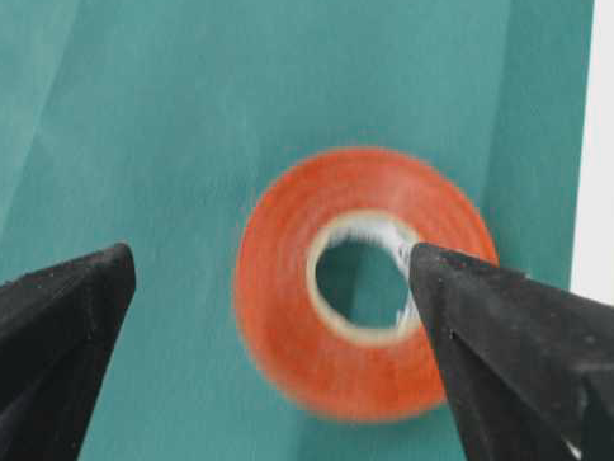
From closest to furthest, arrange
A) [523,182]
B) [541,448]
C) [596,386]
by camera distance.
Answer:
[596,386]
[541,448]
[523,182]

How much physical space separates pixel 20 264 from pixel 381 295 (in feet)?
0.34

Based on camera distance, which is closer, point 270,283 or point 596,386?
point 596,386

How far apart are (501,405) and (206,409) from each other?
0.387 feet

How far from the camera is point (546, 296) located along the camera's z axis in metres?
0.11

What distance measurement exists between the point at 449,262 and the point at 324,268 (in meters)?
0.11

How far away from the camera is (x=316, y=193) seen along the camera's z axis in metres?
0.23

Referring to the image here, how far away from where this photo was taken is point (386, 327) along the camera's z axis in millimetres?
243

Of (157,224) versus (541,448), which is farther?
(157,224)

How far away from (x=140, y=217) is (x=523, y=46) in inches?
5.52

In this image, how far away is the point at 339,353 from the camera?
22.0cm

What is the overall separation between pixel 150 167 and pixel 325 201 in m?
0.06

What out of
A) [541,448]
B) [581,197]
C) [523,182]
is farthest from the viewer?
[523,182]

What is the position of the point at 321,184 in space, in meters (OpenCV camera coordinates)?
(0.004, -0.013, 0.234)

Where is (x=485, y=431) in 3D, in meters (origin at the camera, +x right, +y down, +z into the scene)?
(0.027, 0.031, 0.126)

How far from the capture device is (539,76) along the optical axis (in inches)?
10.94

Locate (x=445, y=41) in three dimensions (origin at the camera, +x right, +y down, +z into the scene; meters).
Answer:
(0.046, -0.063, 0.277)

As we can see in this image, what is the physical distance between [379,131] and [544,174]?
55 mm

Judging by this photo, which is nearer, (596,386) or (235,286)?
(596,386)

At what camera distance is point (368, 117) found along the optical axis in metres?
0.26

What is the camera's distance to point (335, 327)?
222 mm

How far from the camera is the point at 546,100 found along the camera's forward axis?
0.28m

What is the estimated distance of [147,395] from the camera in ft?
0.74
